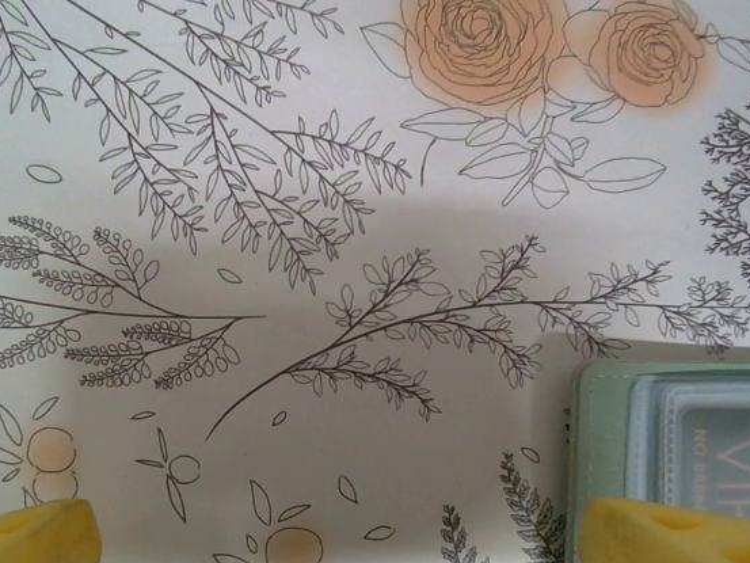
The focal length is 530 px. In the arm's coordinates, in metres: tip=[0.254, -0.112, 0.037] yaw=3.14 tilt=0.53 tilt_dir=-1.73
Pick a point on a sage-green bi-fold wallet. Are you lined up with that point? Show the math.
Sage-green bi-fold wallet: at (684, 434)
Going straight down, the gripper lands at: (348, 487)
Error right in the image: about 0.072 m
Error up in the image: about 0.011 m
Image right, in the arm's axes = (cos(yaw), sin(yaw)) = (cos(3.14), sin(3.14)) = (-1.000, 0.002)
Image up, in the arm's axes = (-sin(yaw), cos(yaw)) = (-0.002, -1.000)
Move = error right * image right + error up * image up = 0.072 * (-1.000, 0.002) + 0.011 * (-0.002, -1.000) = (-0.072, -0.011) m
New position = tip + move = (0.254, -0.112) + (-0.072, -0.011) = (0.182, -0.123) m
Distance to move = sqrt((-0.072)^2 + (-0.011)^2) = 0.073 m
Lined up (within 0.02 m)? 0.073 >= 0.02, so no
